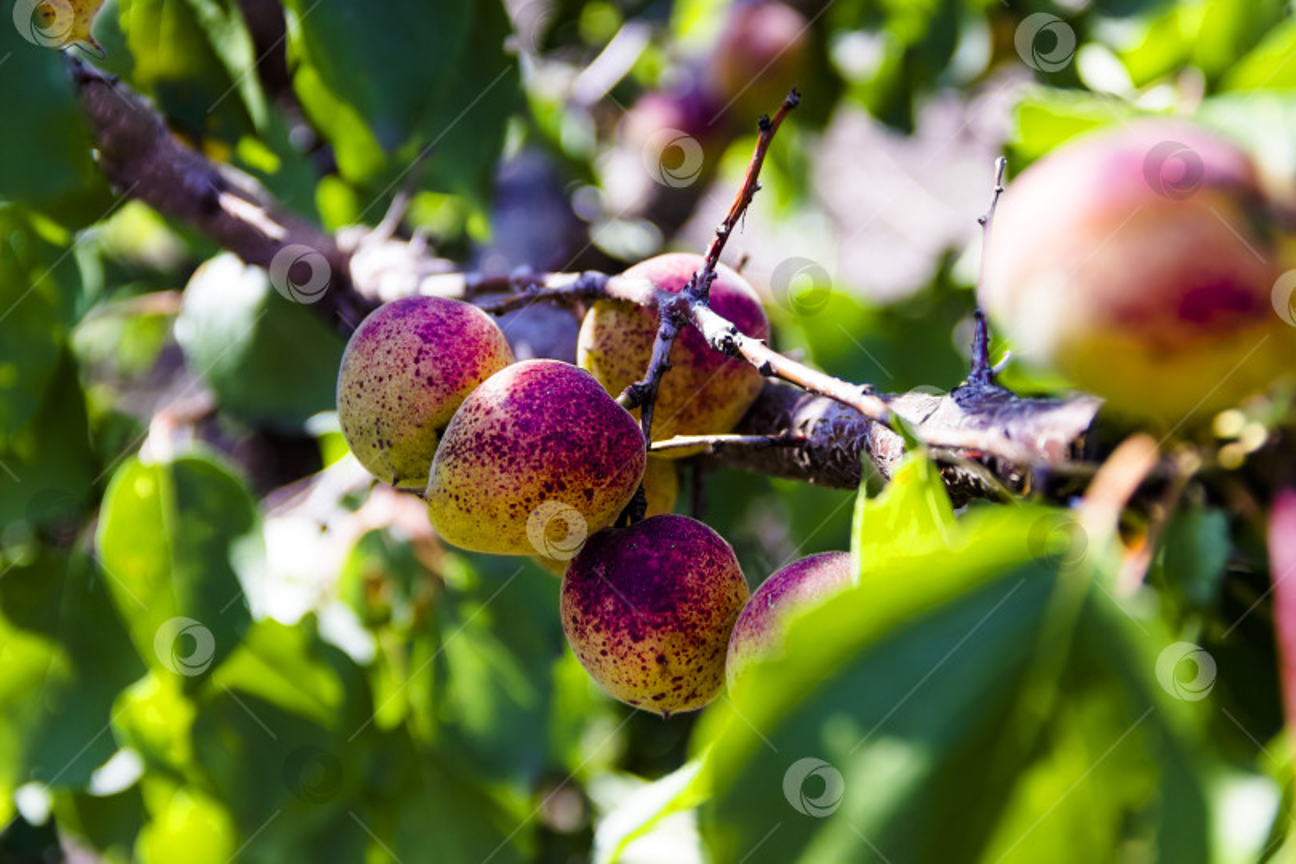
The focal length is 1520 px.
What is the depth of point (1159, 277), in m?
0.208
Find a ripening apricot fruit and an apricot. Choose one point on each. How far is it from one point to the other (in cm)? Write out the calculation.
Ripening apricot fruit: at (1144, 271), depth ≈ 20.9 cm
Apricot: at (533, 463), depth ≈ 27.3 cm
Offset in the image plane ≈ 9.3 cm
Depth offset = 27.3 − 20.9 = 6.4 cm
Distance = √(offset in the image plane² + depth offset²) = √(9.3² + 6.4²) = 11.3 cm
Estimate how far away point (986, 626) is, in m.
0.212
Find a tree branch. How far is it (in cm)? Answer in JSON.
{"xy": [775, 412], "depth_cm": 33.6}
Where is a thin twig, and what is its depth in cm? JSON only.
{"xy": [701, 279], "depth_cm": 27.5}
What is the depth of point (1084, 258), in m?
0.213
